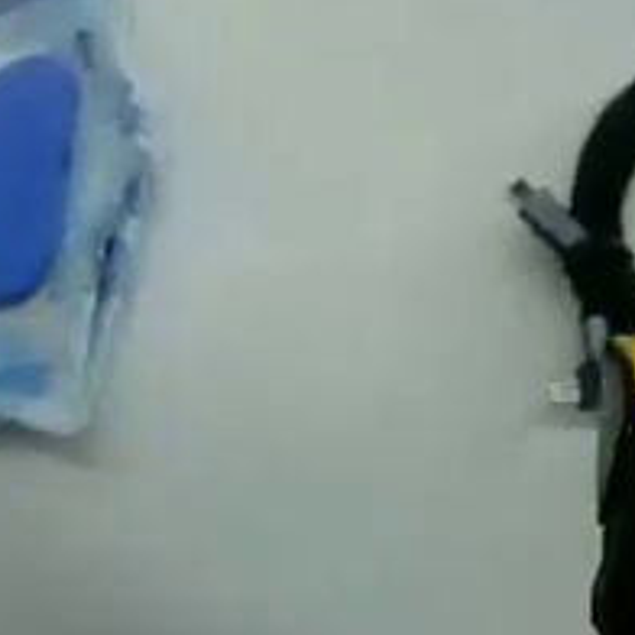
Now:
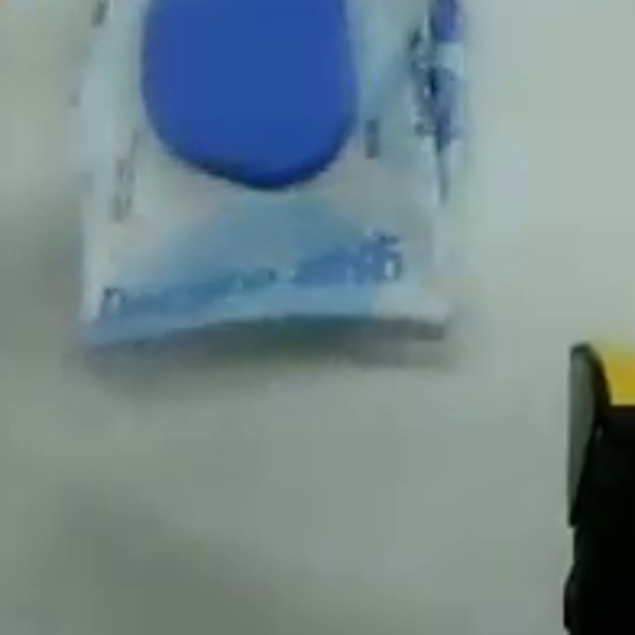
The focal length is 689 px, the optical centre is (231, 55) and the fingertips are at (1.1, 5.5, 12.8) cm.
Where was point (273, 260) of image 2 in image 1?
out of view
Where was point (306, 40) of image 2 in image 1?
[31, 193]
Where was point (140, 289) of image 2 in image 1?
out of view
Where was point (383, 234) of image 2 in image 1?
[45, 362]
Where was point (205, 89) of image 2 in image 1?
out of view
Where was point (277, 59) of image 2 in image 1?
[8, 205]
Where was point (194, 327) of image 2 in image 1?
out of view
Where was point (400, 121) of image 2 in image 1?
[76, 275]
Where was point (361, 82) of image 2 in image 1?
[65, 235]
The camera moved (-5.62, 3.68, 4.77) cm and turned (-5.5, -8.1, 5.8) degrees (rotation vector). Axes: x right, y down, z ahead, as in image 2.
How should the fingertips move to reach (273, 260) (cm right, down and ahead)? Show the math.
Match in image 1: out of view, so can't triangulate
Depth by eye ≈ 16.9 cm
Right of the camera ≈ 1.1 cm
Down from the camera ≈ 5.2 cm
From the fingertips = (right, down, depth) − fingertips = (1.1, 5.2, 16.9) − (1.1, 5.5, 12.8) = (0.0, -0.3, 4.1) cm
Between the fingers? no
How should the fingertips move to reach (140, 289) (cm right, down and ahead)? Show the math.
Match in image 1: out of view, so can't triangulate
Depth by eye ≈ 18.2 cm
Right of the camera ≈ -2.5 cm
Down from the camera ≈ 6.5 cm
From the fingertips = (right, down, depth) − fingertips = (-2.5, 6.5, 18.2) − (1.1, 5.5, 12.8) = (-3.6, 1.0, 5.4) cm
Between the fingers? no
